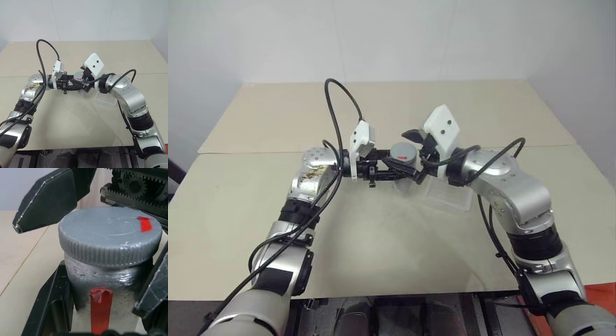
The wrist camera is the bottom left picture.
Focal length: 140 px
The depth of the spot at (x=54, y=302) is 5.8 centimeters.
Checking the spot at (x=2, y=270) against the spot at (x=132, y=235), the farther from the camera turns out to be the spot at (x=2, y=270).
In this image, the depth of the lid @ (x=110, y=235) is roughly 5.5 centimeters.
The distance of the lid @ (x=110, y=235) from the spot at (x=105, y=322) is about 4.5 centimeters.
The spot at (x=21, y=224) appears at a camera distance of 6.4 centimeters.
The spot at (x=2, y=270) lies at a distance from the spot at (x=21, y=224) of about 27.7 centimeters.
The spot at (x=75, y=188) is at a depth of 8.6 centimeters.
